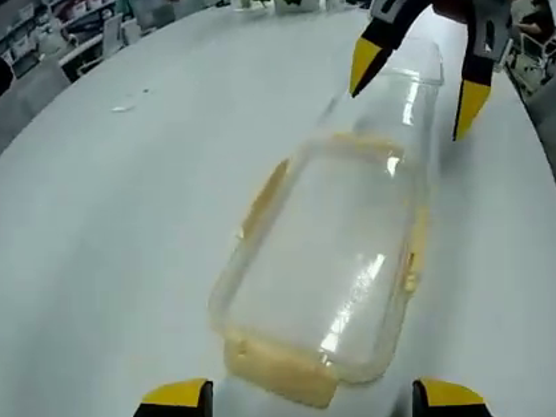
Measure how far the white table located at 95,221 and the food container located at 323,262 are from each other. Give it in cm.
Answer:
22.1
How far off is the white table located at 95,221 from whoever took this picture in cm?
Answer:
23.5
Along the viewing direction, how far away is the point at 153,121 in cm?
Answer:
33.4
Is it the case that the food container located at 323,262 is closer to the camera than the point at 447,137? Return a boolean.
Answer:
True
